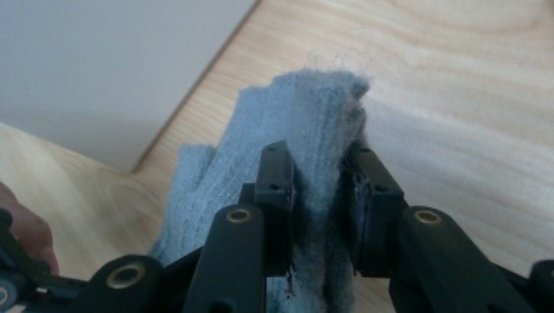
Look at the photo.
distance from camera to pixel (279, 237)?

roughly 0.079 m

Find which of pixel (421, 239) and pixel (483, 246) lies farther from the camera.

pixel (483, 246)

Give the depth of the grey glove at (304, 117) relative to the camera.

roughly 0.108 m

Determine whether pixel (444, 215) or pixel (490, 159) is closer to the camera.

pixel (444, 215)

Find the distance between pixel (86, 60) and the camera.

roughly 0.189 m

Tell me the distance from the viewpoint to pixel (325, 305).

roughly 0.089 m

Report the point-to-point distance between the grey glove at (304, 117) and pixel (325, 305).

roughly 0.059 m

